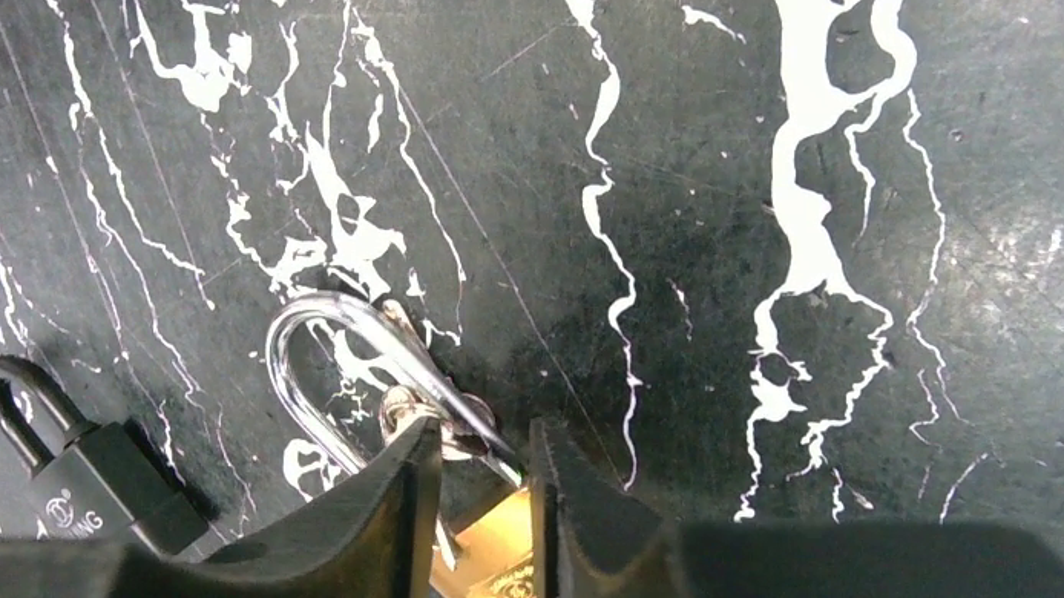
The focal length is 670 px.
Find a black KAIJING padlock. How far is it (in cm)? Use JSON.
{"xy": [101, 492], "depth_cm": 20.6}
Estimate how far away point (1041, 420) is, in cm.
11.9
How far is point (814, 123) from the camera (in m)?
0.11
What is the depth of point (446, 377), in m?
0.16
